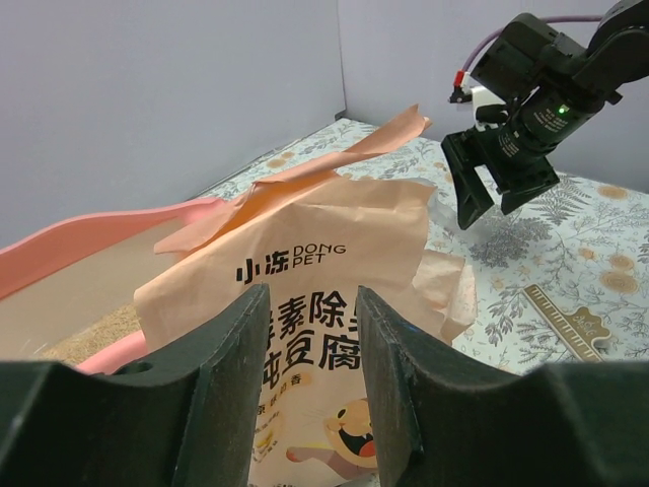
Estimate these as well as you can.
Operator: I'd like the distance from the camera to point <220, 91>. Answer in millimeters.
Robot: That's 751 mm.
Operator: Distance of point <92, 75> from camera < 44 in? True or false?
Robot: True.
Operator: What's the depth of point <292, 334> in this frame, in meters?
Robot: 0.245 m from the camera.
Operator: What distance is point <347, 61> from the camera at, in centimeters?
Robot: Estimated at 93.6 cm.
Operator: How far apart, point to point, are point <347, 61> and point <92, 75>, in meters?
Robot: Roughly 0.567 m in a straight line.
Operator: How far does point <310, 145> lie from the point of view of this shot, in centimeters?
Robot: Roughly 87.2 cm.
